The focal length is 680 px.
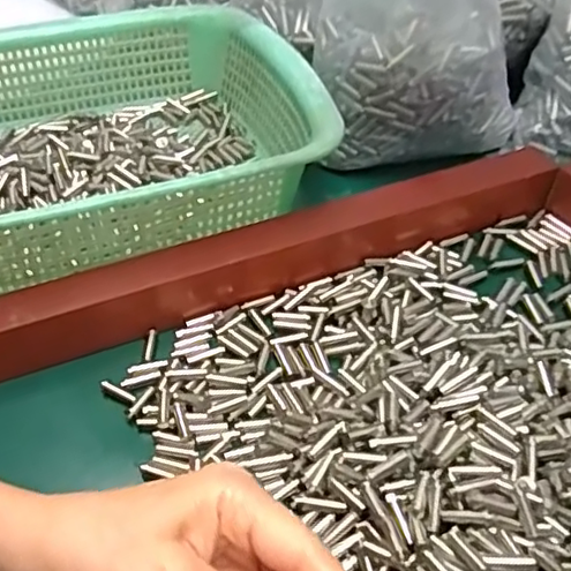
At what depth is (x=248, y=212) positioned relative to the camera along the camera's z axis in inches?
15.85

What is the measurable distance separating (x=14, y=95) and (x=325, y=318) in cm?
29.3

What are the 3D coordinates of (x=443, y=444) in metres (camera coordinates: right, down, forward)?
(0.069, 0.070, 0.312)

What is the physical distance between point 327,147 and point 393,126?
0.291 ft

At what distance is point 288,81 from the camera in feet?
1.433

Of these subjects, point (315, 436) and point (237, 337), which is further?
point (237, 337)

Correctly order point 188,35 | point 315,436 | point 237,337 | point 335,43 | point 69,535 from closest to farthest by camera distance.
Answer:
point 69,535 → point 315,436 → point 237,337 → point 335,43 → point 188,35

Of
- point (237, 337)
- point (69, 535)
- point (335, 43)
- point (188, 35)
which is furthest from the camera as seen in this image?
point (188, 35)

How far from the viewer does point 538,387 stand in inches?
13.74

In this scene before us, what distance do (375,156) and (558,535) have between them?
0.867ft

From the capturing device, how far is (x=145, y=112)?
0.519 meters

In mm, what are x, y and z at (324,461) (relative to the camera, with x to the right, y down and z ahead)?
(17, 79, 313)

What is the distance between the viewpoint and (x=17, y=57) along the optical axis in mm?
475

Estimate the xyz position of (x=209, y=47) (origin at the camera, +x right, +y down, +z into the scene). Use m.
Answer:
(-0.059, -0.182, 0.517)

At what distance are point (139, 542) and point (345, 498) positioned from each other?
110 mm

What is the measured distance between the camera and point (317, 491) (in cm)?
31.0

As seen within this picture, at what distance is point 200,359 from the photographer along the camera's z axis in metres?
0.364

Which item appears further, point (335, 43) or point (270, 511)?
point (335, 43)

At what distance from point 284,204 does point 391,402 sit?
0.141 m

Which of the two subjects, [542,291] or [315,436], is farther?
[542,291]

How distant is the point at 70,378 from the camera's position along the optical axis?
353 millimetres

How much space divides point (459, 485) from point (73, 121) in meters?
0.372

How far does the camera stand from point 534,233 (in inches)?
17.29
